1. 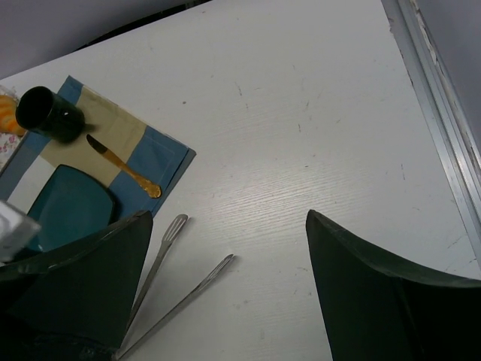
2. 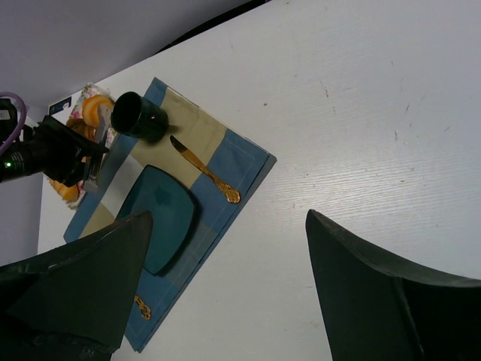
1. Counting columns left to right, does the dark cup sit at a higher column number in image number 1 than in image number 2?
no
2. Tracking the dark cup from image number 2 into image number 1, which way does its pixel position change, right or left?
left
